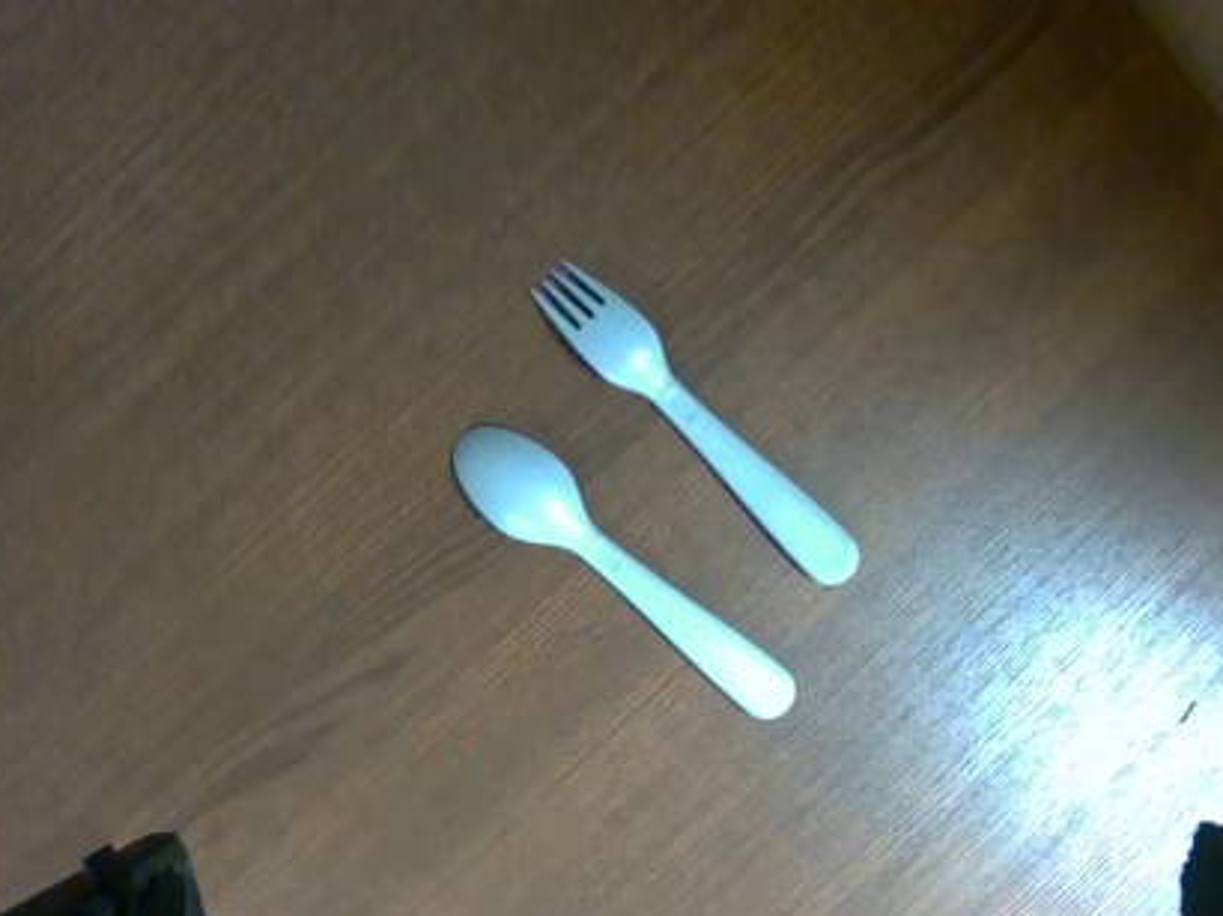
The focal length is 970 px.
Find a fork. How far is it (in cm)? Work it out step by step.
Position in the image: (592, 314)
Endpoints: (550, 276), (848, 574)
Span in pixels = √((848 - 550)² + (574 - 276)²) = 421 px
True span ≈ 15.8 cm
Depth = focal length · true span / span in pixels = 970 · 15.8 / 421 = 36.4 cm
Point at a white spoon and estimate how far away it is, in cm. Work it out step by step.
Position in the image: (517, 481)
Endpoints: (461, 438), (787, 710)
Span in pixels = √((787 - 461)² + (710 - 438)²) = 425 px
True span ≈ 16.1 cm
Depth = focal length · true span / span in pixels = 970 · 16.1 / 425 = 36.7 cm
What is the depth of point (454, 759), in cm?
36.9
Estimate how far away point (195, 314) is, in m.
0.34
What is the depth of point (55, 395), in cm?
34.0
